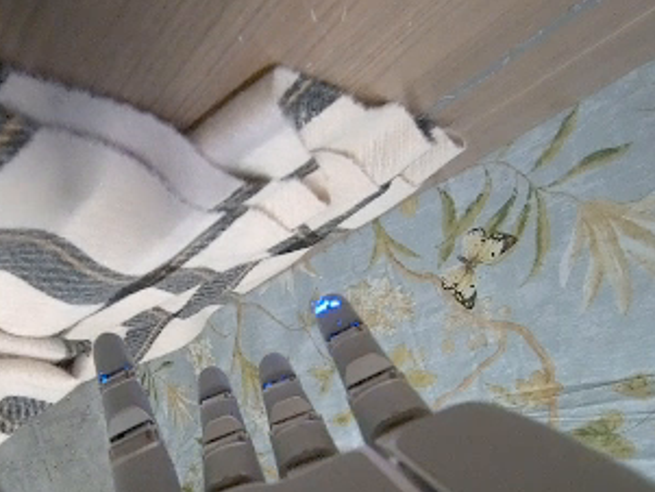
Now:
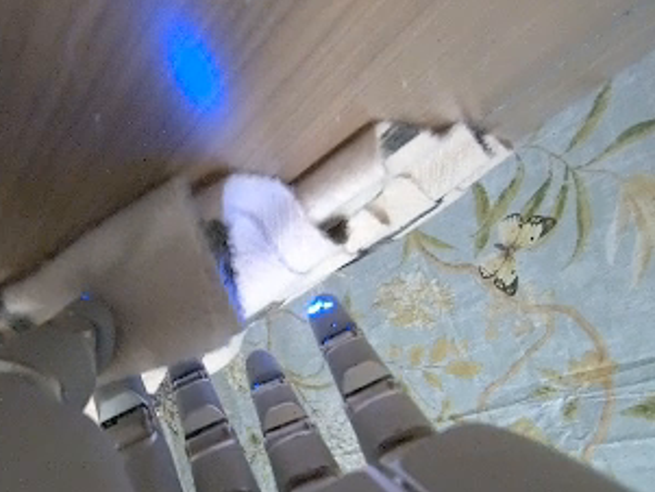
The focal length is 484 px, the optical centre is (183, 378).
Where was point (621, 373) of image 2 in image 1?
[564, 395]
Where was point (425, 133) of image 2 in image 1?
[347, 98]
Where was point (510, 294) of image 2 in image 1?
[468, 308]
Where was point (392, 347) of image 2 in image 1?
hidden
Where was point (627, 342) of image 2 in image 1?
[572, 366]
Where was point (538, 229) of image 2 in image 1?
[499, 246]
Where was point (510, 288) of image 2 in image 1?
[468, 301]
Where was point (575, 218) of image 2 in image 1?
[534, 238]
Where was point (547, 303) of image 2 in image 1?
[501, 320]
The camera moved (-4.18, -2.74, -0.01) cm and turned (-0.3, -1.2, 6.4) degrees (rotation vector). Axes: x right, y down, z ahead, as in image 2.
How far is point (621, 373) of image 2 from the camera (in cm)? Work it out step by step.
In image 1: (564, 395)
Lens distortion: small
With the camera's turn undone = (564, 395) rotated by (0.3, 1.2, -6.4) degrees = (580, 349)
Shift in x = 580 - 621 = -41 px
Pixels from centre = 580 - 183 = 397 px
Depth = (focal length * move right - pixels from centre * move ahead) / shift = (484 * (-4.18) - 397 * (-0.01)) / (-41) = (-2023.12 - (-3.97)) / (-41) = -2019.15 / (-41) = 49.2 cm
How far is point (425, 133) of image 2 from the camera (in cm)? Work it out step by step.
In image 1: (347, 98)
Lens distortion: small, but non-square pixels can throw off triangulation
Depth by eye: about 22.7 cm
